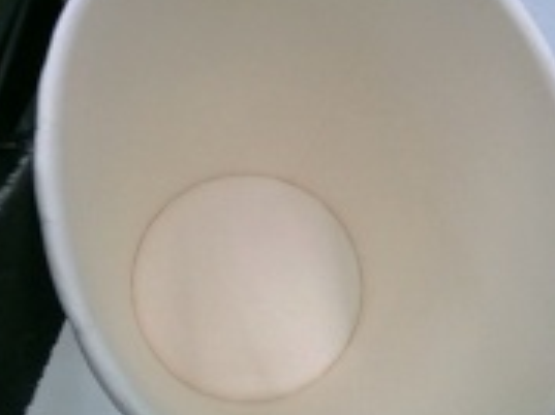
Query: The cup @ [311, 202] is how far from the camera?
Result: Roughly 5.8in from the viewpoint.
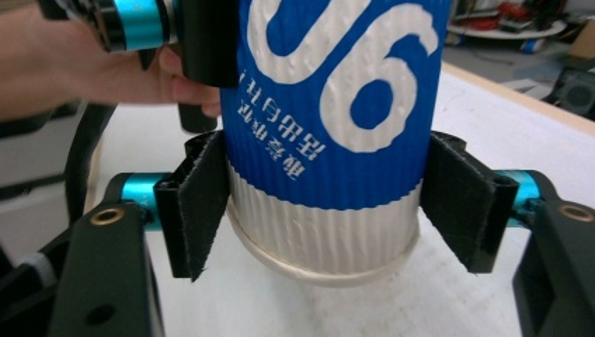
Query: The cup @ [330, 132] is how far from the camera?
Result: Roughly 2.9in from the viewpoint.
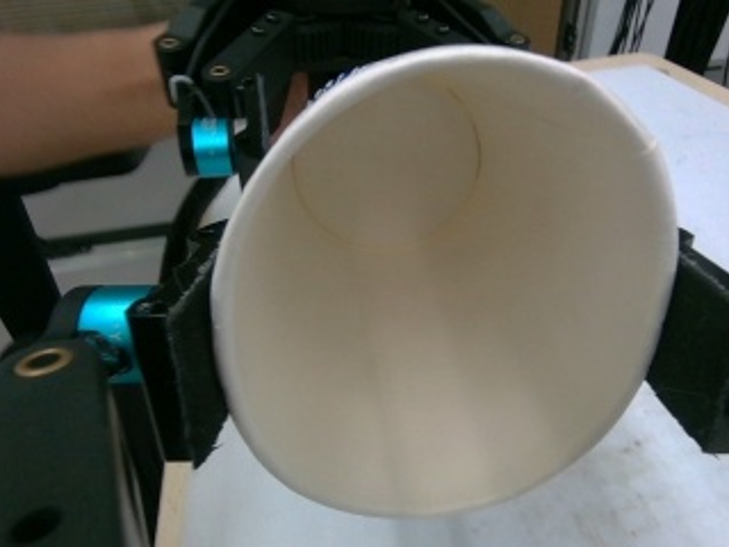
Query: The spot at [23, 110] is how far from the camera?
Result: Roughly 12.2in from the viewpoint.
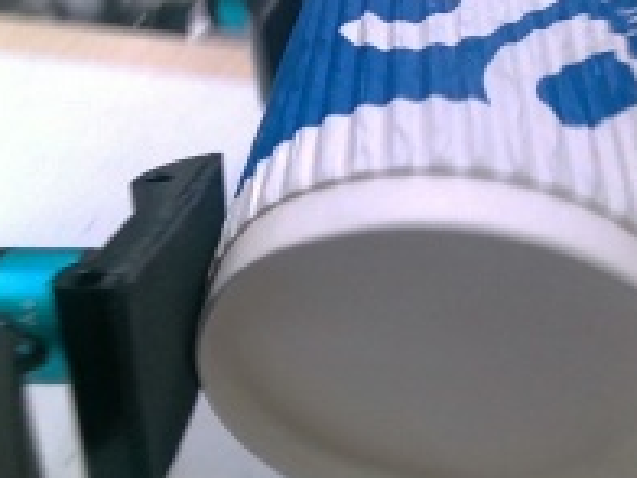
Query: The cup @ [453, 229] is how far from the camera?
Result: Roughly 2.8in from the viewpoint.
